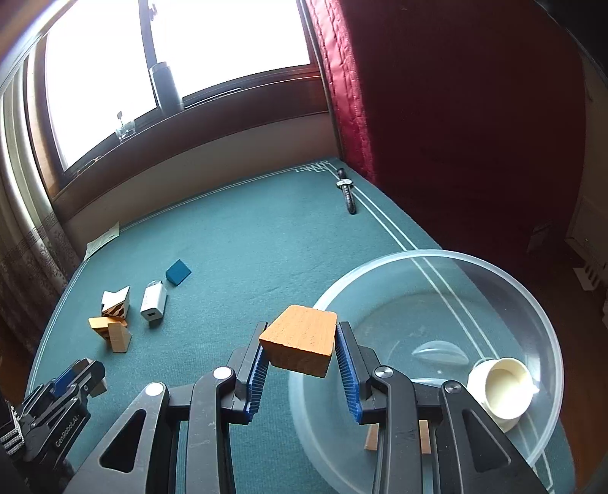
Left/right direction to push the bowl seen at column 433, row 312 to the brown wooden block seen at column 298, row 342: left.
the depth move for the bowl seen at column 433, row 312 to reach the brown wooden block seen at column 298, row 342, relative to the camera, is closer
